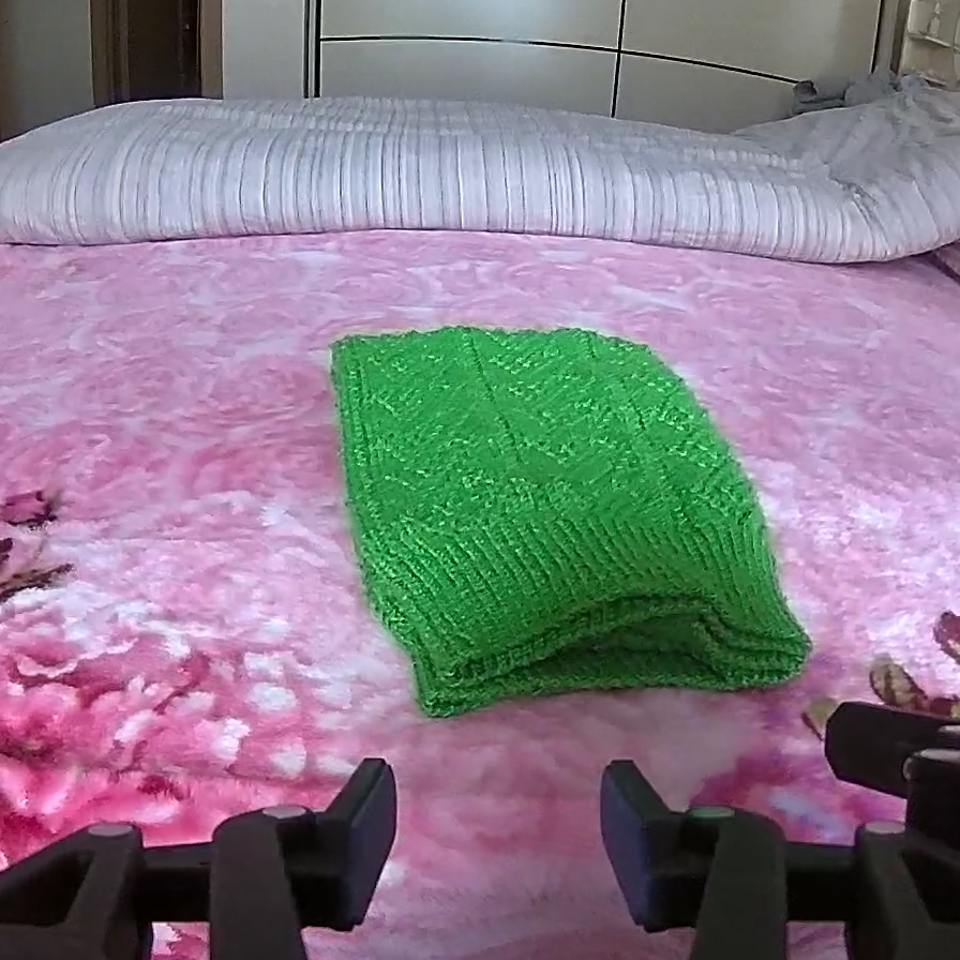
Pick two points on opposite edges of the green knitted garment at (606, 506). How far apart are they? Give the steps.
Real size ≈ 18.3 cm
Edge pixels: (353, 530), (753, 493)
Apparent size = √((753 - 353)² + (530 - 493)²) = 402 px
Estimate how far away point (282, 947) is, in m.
0.069
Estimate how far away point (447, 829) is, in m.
0.261
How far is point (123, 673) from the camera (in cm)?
29.3
